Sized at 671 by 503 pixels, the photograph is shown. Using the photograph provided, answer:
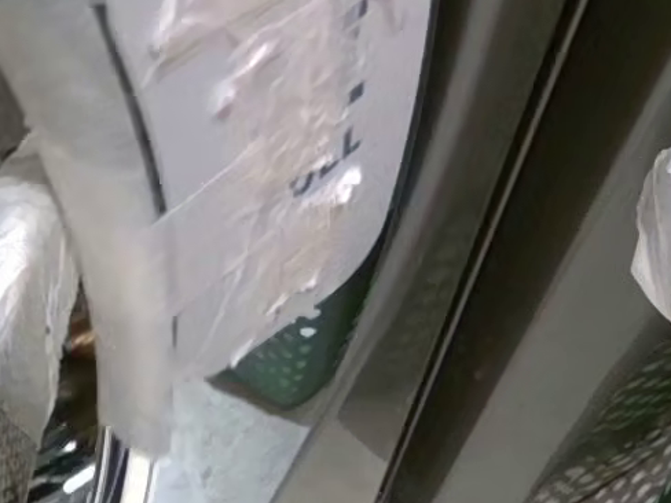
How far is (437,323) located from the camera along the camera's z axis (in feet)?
1.16

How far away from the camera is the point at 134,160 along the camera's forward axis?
0.12 m

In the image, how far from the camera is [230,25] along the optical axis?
0.12 meters

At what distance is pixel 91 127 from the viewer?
111 millimetres

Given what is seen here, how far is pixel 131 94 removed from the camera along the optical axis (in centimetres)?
11.0

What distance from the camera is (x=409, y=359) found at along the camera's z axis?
369 millimetres

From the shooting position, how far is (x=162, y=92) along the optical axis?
0.11 m

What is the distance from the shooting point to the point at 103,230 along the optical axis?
12.3 cm
